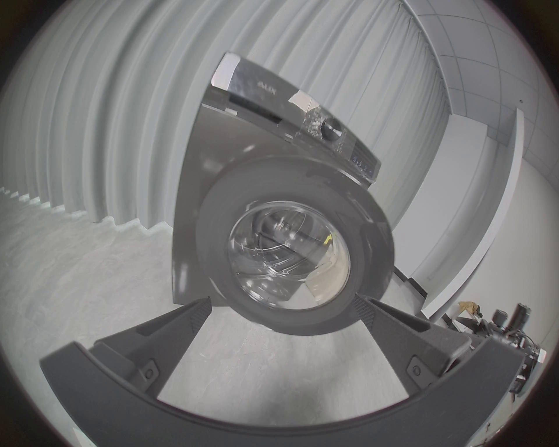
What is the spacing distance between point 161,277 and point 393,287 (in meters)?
2.42

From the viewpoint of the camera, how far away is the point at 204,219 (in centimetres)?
33.9

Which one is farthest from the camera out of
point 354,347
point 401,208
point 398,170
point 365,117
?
point 401,208

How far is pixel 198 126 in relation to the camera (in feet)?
0.81

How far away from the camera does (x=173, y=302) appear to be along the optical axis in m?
0.50

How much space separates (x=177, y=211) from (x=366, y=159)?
1.912 ft

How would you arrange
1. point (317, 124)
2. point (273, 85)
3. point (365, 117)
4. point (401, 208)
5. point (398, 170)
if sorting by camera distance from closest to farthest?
point (273, 85)
point (317, 124)
point (365, 117)
point (398, 170)
point (401, 208)

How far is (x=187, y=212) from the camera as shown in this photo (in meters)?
0.34

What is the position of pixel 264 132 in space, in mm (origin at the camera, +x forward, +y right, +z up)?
(298, -31, 197)

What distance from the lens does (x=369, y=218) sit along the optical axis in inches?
9.51

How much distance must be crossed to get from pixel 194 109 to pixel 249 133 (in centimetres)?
56.5

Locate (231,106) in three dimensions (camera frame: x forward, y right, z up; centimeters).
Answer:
(24.6, -9.5, 23.2)

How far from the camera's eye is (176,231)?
35.4cm

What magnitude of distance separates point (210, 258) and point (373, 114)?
1.42 metres

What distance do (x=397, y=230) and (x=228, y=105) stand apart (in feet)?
9.16

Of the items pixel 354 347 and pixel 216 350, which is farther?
pixel 354 347

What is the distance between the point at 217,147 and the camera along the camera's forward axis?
0.936 feet

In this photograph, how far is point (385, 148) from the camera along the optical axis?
1135 millimetres

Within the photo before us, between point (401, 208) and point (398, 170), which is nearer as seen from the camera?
point (398, 170)

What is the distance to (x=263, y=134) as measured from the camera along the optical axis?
0.987 feet

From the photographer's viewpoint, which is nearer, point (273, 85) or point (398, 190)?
point (273, 85)

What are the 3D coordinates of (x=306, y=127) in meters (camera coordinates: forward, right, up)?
(0.312, 0.064, 0.224)

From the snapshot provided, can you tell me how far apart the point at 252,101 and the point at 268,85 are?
0.05 metres
